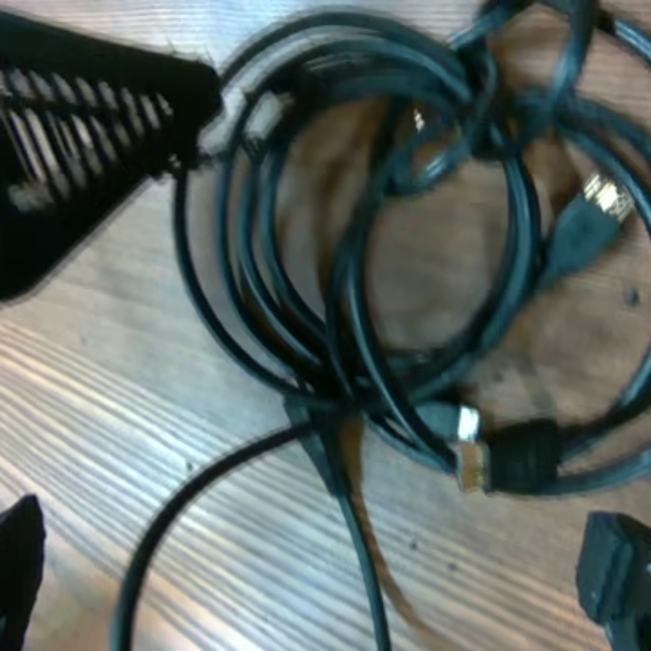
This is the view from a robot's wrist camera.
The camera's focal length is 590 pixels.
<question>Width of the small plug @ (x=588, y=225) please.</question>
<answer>Roughly 0.016 metres.</answer>
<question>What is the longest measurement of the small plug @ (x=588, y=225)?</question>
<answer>Somewhere around 0.036 metres.</answer>
